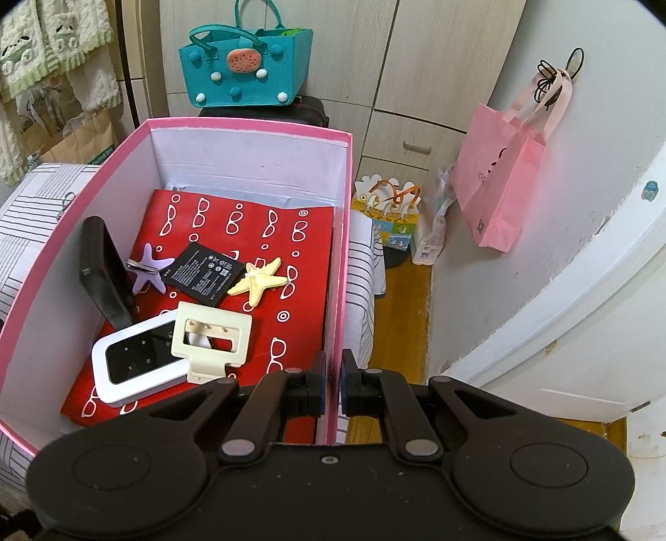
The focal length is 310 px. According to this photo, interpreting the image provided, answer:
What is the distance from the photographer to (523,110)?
52.8 centimetres

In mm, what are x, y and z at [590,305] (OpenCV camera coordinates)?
(517, 35, 452)

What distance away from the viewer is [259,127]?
0.258 m

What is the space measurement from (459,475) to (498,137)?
0.793m

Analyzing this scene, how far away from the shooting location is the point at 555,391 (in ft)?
2.434

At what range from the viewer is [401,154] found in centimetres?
101.6

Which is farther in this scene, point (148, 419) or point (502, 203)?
point (502, 203)

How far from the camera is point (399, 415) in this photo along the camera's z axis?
0.069 m

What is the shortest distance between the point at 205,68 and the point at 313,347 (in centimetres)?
80.5

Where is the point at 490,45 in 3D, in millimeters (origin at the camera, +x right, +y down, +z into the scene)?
(483, -724, 616)

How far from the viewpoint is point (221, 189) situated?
0.317m

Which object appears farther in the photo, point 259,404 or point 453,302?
point 453,302

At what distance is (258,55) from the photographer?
591 millimetres

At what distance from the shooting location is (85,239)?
17.4cm

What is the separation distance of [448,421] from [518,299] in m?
0.610

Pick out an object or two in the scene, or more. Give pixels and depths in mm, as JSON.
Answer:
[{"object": "purple starfish clip", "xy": [150, 266], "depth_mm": 259}, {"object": "yellow starfish", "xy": [258, 281], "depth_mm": 249}, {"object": "cream clip", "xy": [212, 341], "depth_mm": 217}, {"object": "flat black battery", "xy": [204, 275], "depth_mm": 264}]

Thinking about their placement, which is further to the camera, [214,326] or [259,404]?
[214,326]

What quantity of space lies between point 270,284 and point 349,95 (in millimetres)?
863
